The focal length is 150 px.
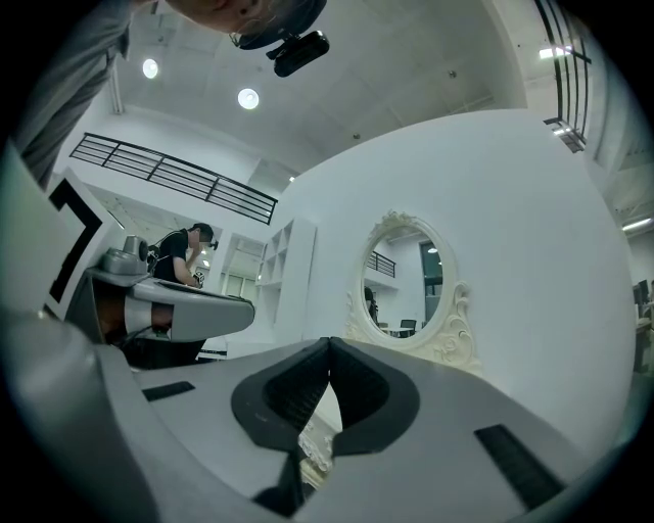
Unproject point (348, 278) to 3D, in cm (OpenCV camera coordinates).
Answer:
(13.3, 11.7, 104.2)

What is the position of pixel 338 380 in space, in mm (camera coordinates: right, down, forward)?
(6, 80, 88)

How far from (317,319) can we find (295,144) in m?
5.318

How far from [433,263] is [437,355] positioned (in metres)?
0.398

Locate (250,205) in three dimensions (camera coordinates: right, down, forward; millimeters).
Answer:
(-2059, -1454, 3670)

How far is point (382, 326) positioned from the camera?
74.5cm

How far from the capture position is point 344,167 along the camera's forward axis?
5.151 ft

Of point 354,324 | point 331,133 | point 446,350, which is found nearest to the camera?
point 446,350

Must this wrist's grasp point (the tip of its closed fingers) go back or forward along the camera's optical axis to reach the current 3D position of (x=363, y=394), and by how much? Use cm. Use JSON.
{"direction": "back", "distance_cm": 4.0}

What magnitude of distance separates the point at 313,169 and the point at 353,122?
2.897 metres

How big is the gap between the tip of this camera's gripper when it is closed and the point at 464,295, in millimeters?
649

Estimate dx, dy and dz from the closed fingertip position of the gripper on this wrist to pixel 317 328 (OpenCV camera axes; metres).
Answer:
(-0.087, 0.471, 1.037)

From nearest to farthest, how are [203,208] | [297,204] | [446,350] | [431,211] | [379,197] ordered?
[446,350] < [431,211] < [379,197] < [297,204] < [203,208]

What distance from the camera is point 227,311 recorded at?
0.114 m

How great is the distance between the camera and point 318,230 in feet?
5.199

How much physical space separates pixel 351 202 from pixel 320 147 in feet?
14.917

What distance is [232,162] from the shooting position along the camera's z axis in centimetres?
369.9

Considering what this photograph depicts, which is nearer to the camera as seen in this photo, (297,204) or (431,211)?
(431,211)

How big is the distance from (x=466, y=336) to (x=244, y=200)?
14.704ft

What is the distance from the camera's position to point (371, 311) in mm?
828

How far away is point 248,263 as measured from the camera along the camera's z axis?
414.6 centimetres

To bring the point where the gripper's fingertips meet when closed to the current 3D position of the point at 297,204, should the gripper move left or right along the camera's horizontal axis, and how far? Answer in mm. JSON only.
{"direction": "left", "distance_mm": 505}

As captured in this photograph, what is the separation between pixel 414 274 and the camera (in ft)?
2.301

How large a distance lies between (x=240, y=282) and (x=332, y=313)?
12.916 feet

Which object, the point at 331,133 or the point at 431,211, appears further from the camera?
the point at 331,133

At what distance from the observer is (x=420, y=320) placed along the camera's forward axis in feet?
1.998

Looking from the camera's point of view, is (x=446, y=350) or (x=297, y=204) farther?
(x=297, y=204)
